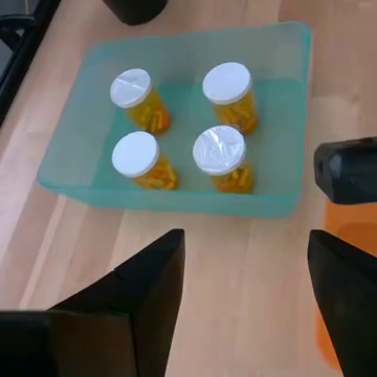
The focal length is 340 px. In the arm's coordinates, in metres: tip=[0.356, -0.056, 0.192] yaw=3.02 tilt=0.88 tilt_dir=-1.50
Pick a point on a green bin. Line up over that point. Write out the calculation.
Green bin: at (285, 199)
Spot straight below the gripper: (283, 329)
Error right in the picture ≈ 0.015 m
Error up in the picture ≈ 0.087 m
Picture right, in the arm's axes = (cos(yaw), sin(yaw)) = (cos(3.02), sin(3.02)) = (-0.993, 0.121)
Picture up, in the arm's axes = (-sin(yaw), cos(yaw)) = (-0.121, -0.993)
Move = error right · picture right + error up · picture up = 0.015 · (-0.993, 0.121) + 0.087 · (-0.121, -0.993) = (-0.025, -0.085) m
Target = tip + move = (0.356, -0.056) + (-0.025, -0.085) = (0.331, -0.141) m
Distance to move = √((-0.025)² + (-0.085)²) = 0.089 m
Lined up already (within 0.02 m)? 0.089 ≥ 0.02, so no
